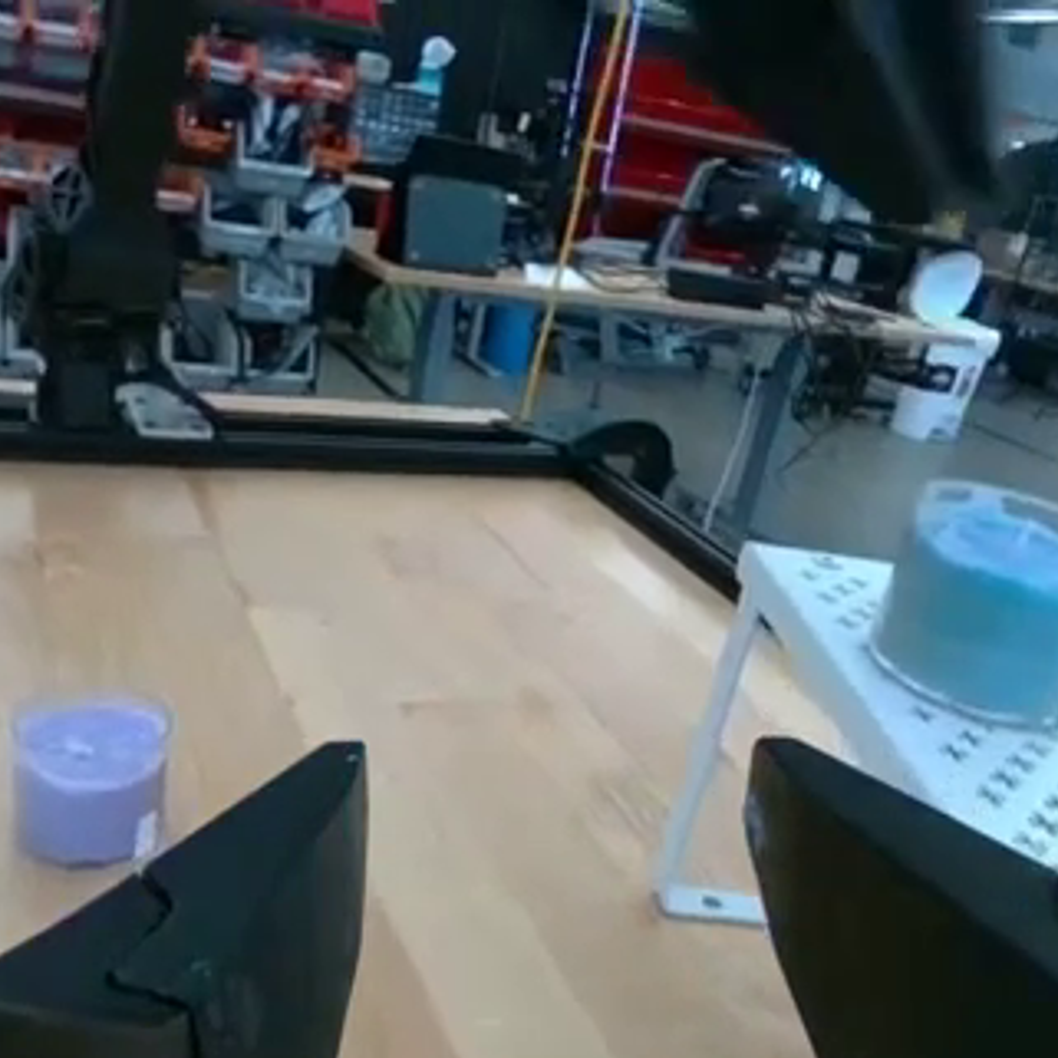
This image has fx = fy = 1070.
The physical width of the low round lilac holder comes out to 1.8 in.
The low round lilac holder sits 13.9 in from the camera.
